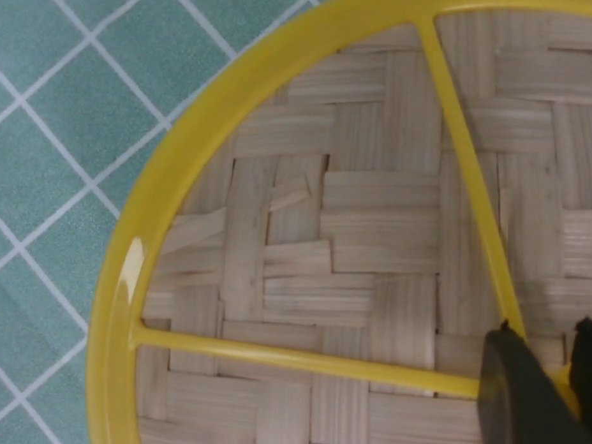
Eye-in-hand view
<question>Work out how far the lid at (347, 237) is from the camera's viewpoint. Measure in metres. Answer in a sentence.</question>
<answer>In camera coordinates, the lid at (347, 237) has a depth of 0.139 metres.</answer>
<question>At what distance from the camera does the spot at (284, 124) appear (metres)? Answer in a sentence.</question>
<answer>The z-distance from the camera to the spot at (284, 124) is 0.151 metres.</answer>
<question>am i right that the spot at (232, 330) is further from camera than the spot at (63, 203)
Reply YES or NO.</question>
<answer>NO</answer>
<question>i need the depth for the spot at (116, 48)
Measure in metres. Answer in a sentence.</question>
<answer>Along the camera's viewing axis, the spot at (116, 48) is 0.252 metres out.</answer>
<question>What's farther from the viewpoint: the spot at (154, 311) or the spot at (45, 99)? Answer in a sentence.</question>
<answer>Measured from the camera, the farther of the spot at (154, 311) and the spot at (45, 99) is the spot at (45, 99).</answer>
